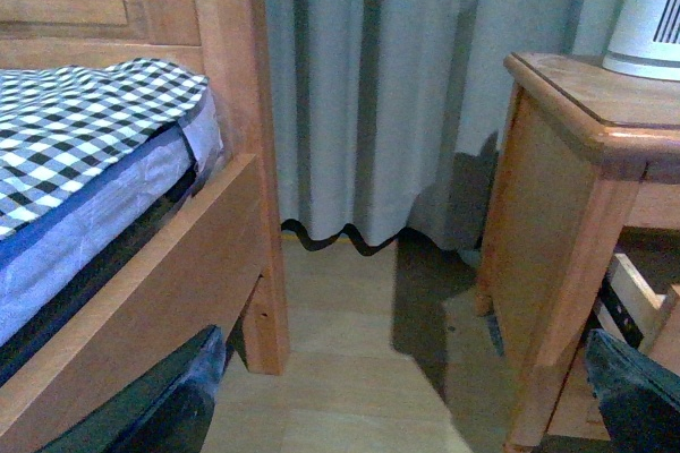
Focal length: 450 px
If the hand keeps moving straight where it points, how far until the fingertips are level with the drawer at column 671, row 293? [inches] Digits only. 8.0
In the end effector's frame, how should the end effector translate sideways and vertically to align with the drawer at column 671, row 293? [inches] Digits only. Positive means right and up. [+9.0, -5.2]
